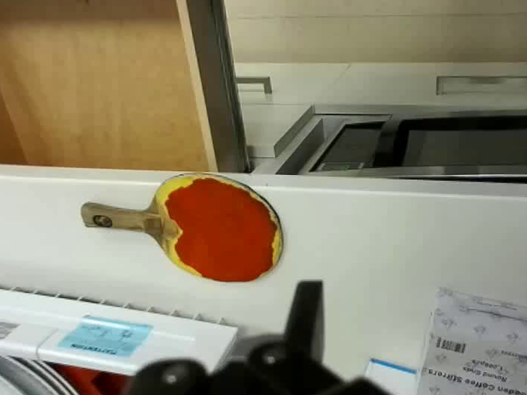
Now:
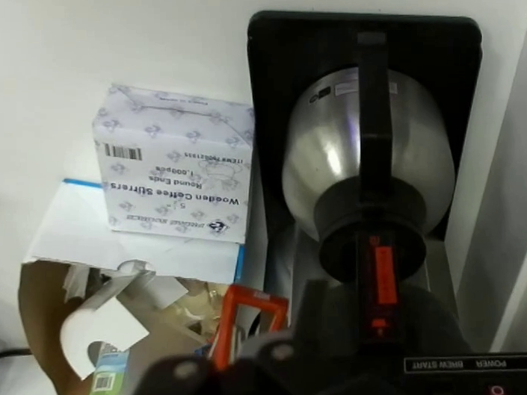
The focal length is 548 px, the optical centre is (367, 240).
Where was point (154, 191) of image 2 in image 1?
[463, 380]
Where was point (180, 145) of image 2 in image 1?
[500, 344]
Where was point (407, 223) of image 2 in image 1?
out of view
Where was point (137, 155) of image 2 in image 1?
[461, 349]
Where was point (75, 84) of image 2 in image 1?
[410, 287]
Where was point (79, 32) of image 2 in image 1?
[429, 250]
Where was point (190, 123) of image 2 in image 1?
[509, 326]
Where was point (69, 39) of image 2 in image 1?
[419, 255]
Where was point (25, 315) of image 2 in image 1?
out of view
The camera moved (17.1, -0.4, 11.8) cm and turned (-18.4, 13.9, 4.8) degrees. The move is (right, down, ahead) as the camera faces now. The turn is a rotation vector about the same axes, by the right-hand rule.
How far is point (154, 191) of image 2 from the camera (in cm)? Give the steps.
Match in image 1: (463, 380)
Lens distortion: small
With the camera's turn undone = (463, 380) rotated by (18.4, -13.9, -4.8) degrees = (331, 197)
Shift in x = 331 − 154 = 177 px
Pixels from centre = 331 − 367 = -36 px
Depth = (focal length × move right − pixels from centre × move ahead) ÷ shift = (548 × 17.1 − (-36) × 11.8) ÷ 177 = (9370.8 − (-424.8)) ÷ 177 = 9795.6 ÷ 177 = 55.3 cm
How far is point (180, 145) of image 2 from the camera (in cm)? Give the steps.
Match in image 1: (500, 344)
Lens distortion: small
With the camera's turn undone = (500, 344) rotated by (18.4, -13.9, -4.8) degrees = (364, 160)
Shift in x = 364 − 180 = 184 px
Pixels from centre = 364 − 367 = -3 px
Depth = (focal length × move right − pixels from centre × move ahead) ÷ shift = (548 × 17.1 − (-3) × 11.8) ÷ 184 = (9370.8 − (-35.4)) ÷ 184 = 9406.2 ÷ 184 = 51.1 cm
